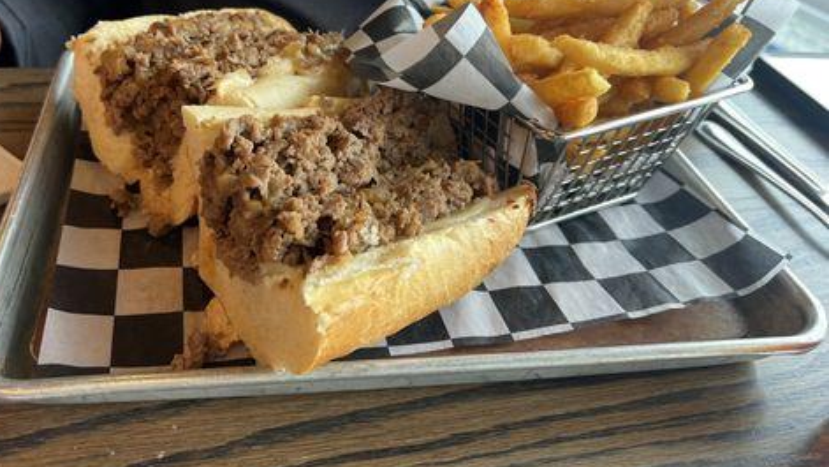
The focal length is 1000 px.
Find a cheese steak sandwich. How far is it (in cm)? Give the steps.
Location: (342, 222)
Edges: (201, 233), (532, 205)
Apparent span = sqrt((532 - 201)^2 + (233 - 205)^2) = 332 px
Physical span ≈ 11.6 cm
Distance = focal length * physical span / apparent span = 1000 * 11.6 / 332 = 34.9 cm
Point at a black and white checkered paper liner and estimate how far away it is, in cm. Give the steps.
Location: (518, 300)
Edges: (48, 300), (782, 263)
Apparent span = sqrt((782 - 48)^2 + (300 - 263)^2) = 735 px
Physical span ≈ 29.4 cm
Distance = focal length * physical span / apparent span = 1000 * 29.4 / 735 = 40.0 cm
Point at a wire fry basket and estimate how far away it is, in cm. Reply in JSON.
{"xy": [565, 152], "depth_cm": 38.8}
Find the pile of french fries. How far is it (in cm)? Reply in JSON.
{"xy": [623, 32], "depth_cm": 39.7}
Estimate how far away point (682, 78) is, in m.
0.409
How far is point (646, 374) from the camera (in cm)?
36.7
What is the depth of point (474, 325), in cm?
37.6
